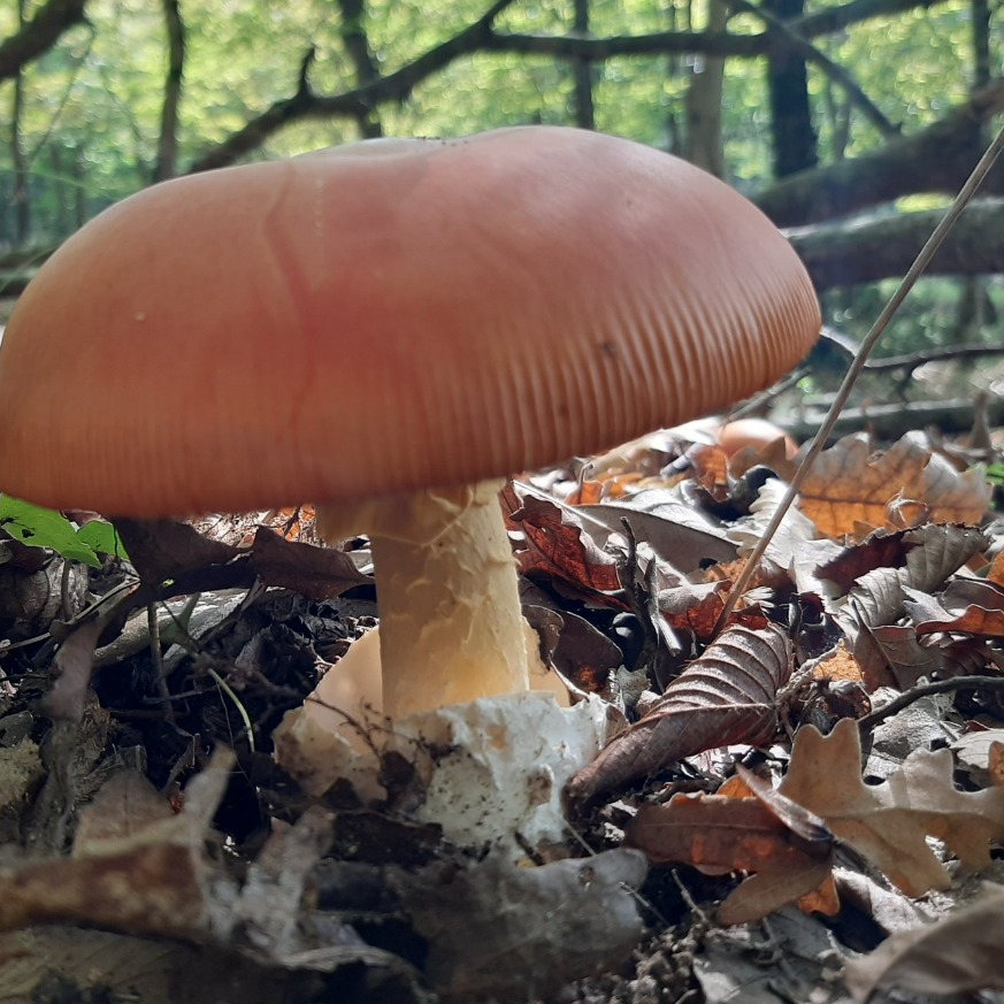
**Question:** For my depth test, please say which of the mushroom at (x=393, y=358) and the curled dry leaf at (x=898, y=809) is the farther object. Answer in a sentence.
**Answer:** That's the curled dry leaf.

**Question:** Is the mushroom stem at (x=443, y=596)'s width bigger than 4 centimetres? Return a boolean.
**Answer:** false

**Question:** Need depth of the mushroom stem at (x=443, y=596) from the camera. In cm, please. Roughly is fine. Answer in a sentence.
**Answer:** The depth is 21 centimetres.

